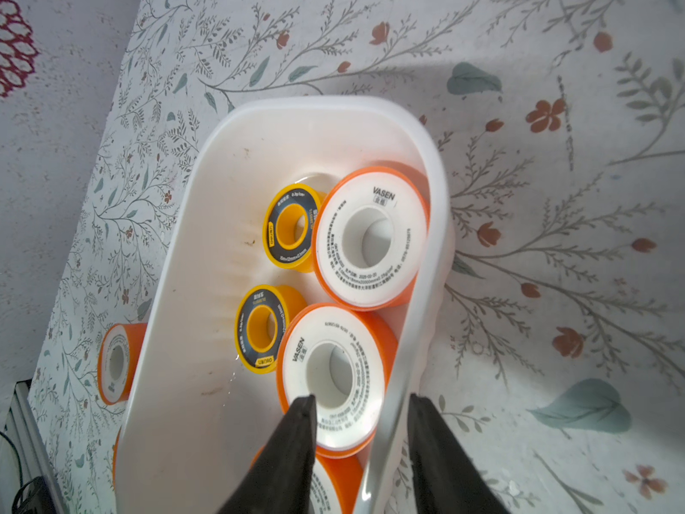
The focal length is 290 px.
How far to go forward till I'm level with the shallow white plastic storage tub located at x=202, y=414?
Answer: 76 mm along the approach axis.
the roll located at x=373, y=215 less than 80 mm from the end effector fingertips
Answer: nope
Sideways distance, fingertips to the shallow white plastic storage tub located at x=202, y=414?
Answer: Close to 118 mm left.
